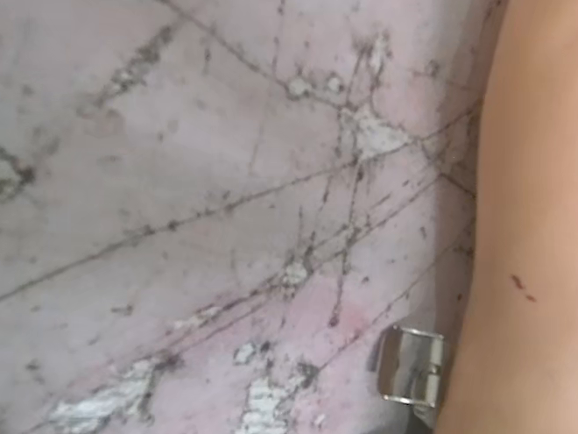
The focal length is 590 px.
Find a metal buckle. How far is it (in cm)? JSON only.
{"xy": [412, 350], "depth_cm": 14.4}
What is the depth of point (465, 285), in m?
0.151
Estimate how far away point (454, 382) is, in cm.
13.8
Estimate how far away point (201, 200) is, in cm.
10.0
